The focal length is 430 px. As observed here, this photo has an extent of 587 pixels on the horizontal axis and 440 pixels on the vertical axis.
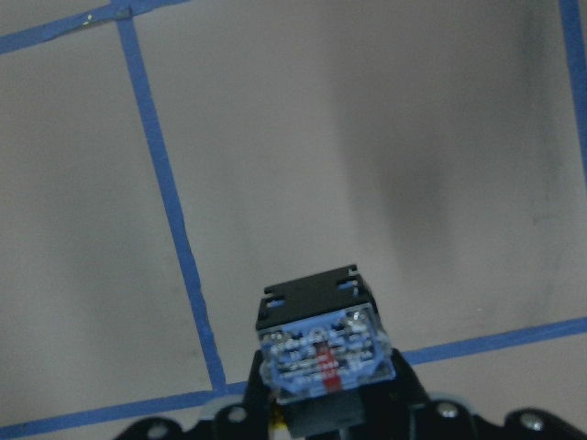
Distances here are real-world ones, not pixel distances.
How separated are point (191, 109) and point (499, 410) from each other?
0.864 feet

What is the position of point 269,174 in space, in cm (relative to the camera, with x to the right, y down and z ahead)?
(-1.6, -2.7, 25.4)

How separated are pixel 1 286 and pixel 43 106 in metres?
0.119

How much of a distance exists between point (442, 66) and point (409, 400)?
0.621 ft

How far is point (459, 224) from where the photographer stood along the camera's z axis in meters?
0.251

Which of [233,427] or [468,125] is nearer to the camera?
[233,427]

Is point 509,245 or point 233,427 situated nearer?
point 233,427

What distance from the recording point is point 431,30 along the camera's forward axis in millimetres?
238

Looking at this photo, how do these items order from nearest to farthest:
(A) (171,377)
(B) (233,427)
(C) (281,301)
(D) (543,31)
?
1. (B) (233,427)
2. (C) (281,301)
3. (D) (543,31)
4. (A) (171,377)

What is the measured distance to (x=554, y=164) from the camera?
0.244 meters

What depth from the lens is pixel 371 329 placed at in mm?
116

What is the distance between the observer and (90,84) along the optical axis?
253mm

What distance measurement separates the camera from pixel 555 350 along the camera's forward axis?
0.258 meters

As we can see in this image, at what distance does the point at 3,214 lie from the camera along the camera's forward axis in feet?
0.875

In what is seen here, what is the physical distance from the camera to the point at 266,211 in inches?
10.11

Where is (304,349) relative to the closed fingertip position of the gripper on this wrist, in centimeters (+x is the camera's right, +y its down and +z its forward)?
(-0.9, -2.2, -4.4)

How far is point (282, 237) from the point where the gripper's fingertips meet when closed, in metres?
0.111

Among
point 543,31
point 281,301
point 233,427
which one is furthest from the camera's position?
point 543,31

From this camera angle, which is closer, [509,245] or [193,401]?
[509,245]

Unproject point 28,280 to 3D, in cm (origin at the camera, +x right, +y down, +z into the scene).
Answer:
(-17.1, 3.9, 27.3)

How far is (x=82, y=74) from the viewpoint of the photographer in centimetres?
25.3

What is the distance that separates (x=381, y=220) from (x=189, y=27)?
0.519 ft

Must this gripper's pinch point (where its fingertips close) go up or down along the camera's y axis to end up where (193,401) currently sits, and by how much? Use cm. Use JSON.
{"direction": "down", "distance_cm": 6.0}

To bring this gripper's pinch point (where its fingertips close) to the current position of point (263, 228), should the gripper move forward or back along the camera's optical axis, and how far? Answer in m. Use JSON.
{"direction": "forward", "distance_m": 0.098}

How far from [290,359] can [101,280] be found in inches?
7.66

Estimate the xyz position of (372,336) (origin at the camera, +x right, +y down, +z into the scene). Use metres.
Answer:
(0.021, 0.032, 0.116)

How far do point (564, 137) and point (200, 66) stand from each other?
212mm
